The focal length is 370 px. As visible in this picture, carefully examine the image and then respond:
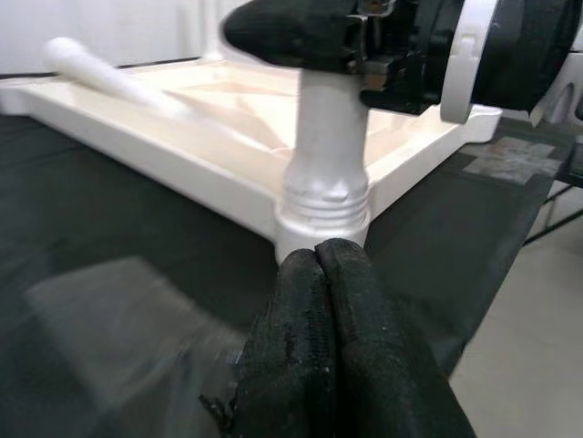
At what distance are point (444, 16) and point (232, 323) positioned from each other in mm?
152

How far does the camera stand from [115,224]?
24.4 cm

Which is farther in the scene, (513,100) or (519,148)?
(519,148)

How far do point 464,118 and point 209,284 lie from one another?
5.69 inches

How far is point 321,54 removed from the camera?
0.466 feet

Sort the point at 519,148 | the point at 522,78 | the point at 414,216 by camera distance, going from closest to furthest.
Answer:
the point at 522,78 → the point at 414,216 → the point at 519,148

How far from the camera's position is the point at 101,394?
0.463 ft

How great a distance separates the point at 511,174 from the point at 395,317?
363 mm

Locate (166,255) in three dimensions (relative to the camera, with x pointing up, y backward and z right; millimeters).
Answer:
(-22, -217, -77)

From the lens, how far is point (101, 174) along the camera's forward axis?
30.5 cm

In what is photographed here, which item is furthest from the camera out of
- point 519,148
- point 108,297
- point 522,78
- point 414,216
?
point 519,148

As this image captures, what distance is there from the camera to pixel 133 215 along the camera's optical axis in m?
0.253

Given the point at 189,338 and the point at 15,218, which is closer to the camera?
the point at 189,338

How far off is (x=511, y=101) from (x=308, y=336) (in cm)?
12.6

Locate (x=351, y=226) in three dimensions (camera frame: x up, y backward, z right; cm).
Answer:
(-0.5, -19.6, 2.8)

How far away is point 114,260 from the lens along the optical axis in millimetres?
210

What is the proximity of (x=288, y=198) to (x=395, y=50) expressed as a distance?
0.287 feet

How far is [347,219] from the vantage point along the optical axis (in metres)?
0.193

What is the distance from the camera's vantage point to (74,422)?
132 mm

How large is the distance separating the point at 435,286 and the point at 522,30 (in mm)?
135

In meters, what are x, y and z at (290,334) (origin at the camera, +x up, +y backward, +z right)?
(-0.020, -0.062, -0.001)

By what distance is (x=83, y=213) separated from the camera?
25.2cm

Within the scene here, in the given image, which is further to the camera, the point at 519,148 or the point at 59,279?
the point at 519,148
